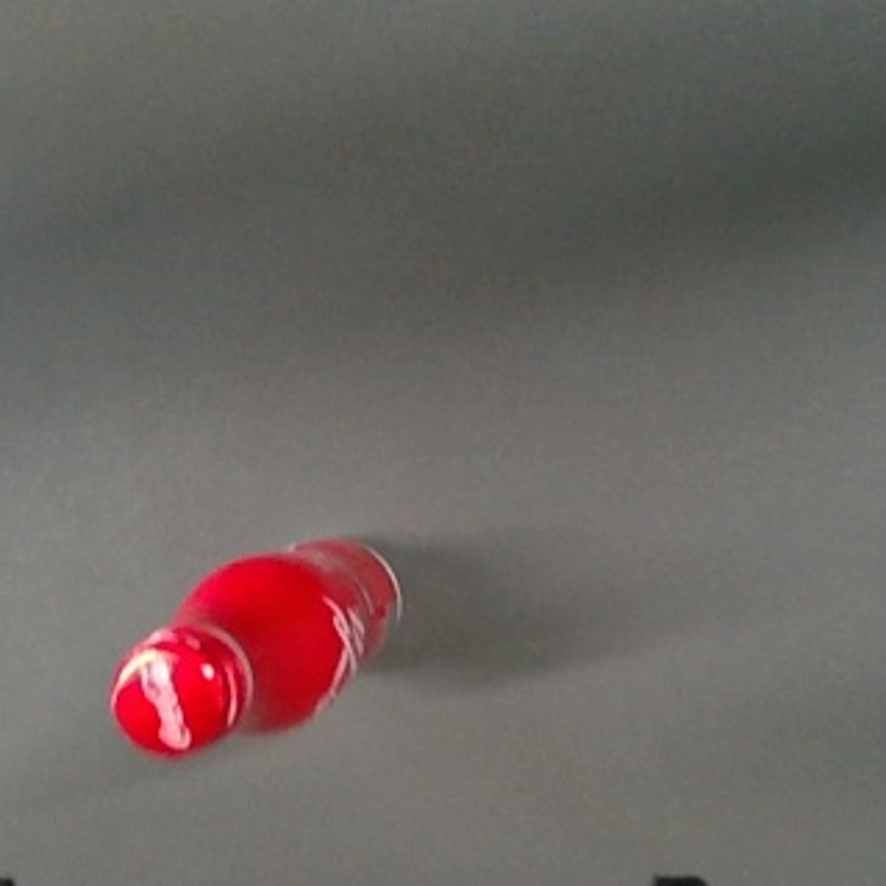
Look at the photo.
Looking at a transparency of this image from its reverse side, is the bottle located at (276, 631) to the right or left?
right

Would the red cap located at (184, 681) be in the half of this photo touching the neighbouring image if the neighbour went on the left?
yes

